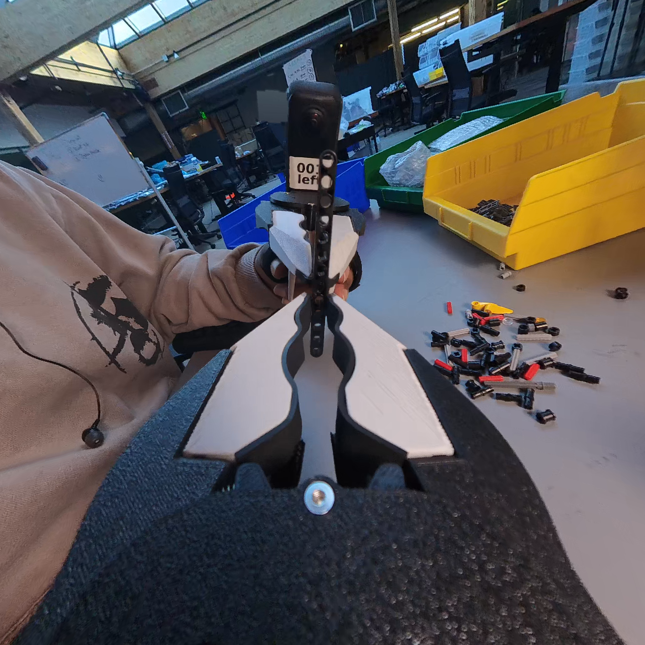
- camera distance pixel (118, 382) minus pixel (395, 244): -17.2 centimetres
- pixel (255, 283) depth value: 31.9 centimetres
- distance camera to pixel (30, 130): 410.8 centimetres
